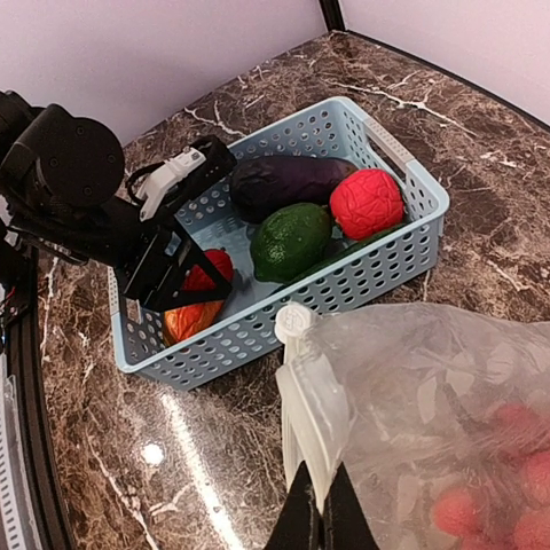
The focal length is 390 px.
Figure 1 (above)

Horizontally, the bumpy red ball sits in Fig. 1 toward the right.
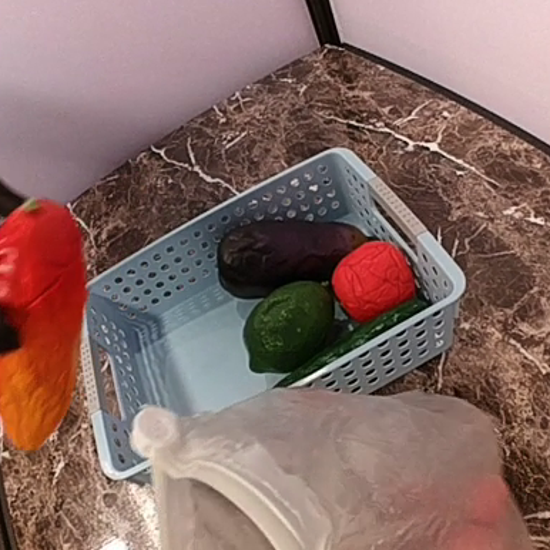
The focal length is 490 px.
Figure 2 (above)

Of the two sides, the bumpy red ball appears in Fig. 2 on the right.
